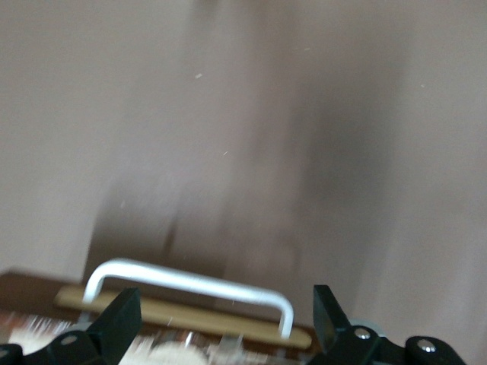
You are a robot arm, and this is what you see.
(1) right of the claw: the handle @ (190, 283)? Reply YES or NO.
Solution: NO
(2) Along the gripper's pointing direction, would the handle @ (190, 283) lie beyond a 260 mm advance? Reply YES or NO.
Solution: NO
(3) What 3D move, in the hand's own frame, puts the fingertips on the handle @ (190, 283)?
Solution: left 47 mm, down 51 mm and forward 138 mm
